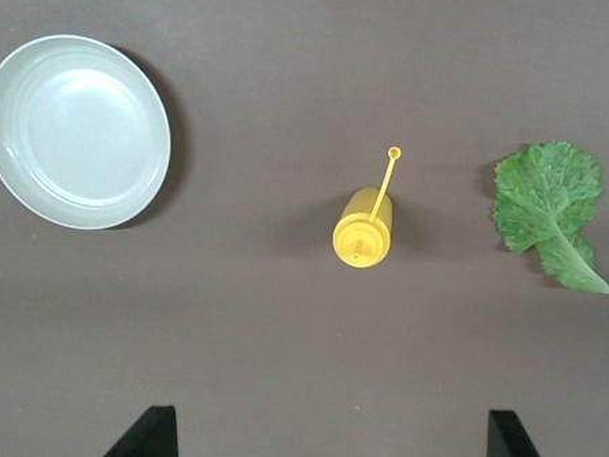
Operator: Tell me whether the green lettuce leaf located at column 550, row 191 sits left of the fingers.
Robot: nope
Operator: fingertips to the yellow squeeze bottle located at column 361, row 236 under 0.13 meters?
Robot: nope
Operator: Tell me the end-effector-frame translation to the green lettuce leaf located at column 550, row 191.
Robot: right: 0.196 meters, up: 0.054 meters, forward: 0.384 meters
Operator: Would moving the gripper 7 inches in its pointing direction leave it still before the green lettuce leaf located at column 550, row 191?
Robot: yep
